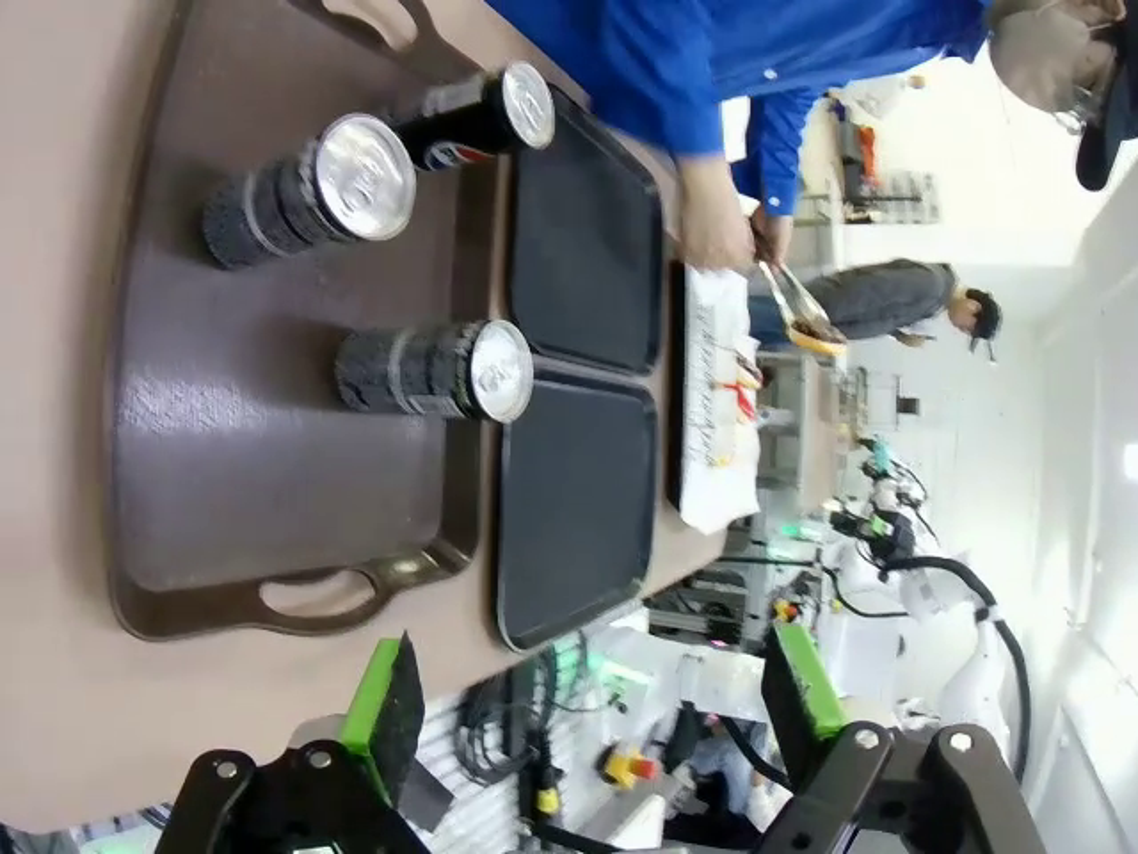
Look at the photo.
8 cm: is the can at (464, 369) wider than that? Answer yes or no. no
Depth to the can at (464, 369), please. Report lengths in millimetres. 315 mm
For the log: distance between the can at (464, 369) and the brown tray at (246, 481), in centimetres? 14.1 cm
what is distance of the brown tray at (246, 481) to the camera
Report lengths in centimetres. 32.8 cm
